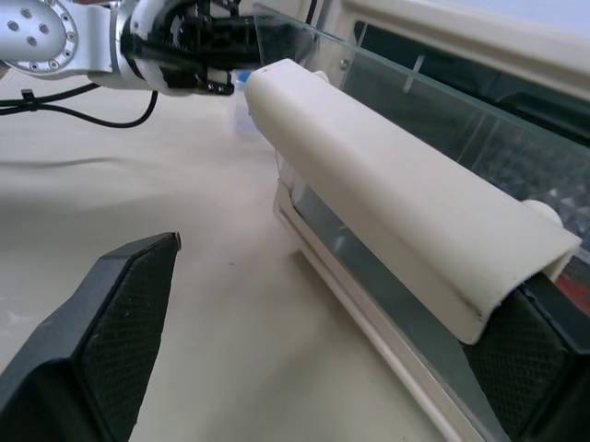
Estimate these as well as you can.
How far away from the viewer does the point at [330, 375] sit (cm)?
Around 23.8 cm.
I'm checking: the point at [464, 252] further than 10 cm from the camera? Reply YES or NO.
NO.
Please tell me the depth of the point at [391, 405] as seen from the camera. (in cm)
Around 22.8 cm.
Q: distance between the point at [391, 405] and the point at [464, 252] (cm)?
Around 19.3 cm.
